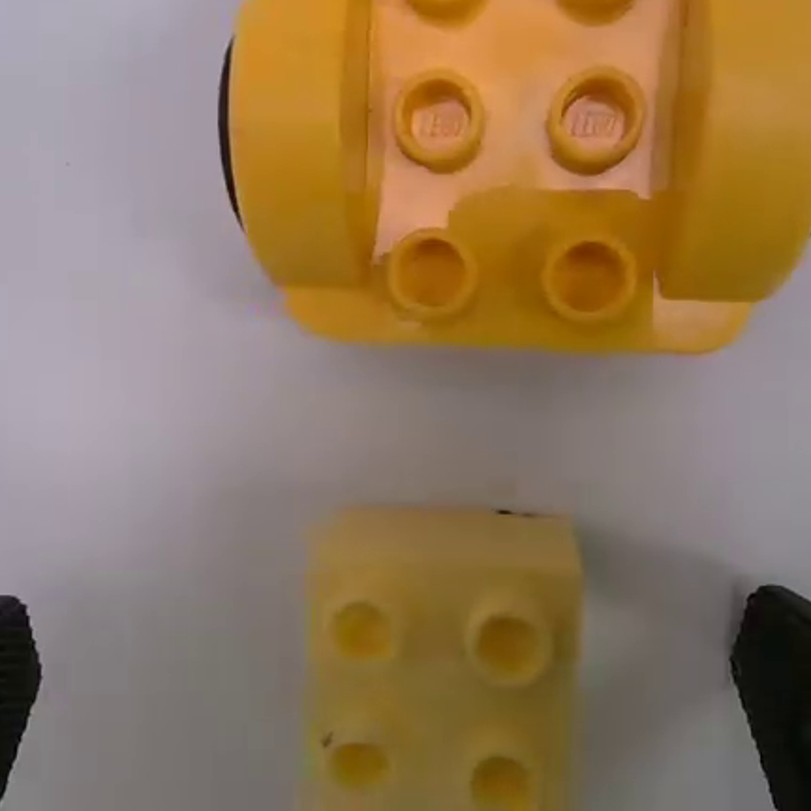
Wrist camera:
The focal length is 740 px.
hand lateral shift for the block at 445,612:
0.007 m to the right
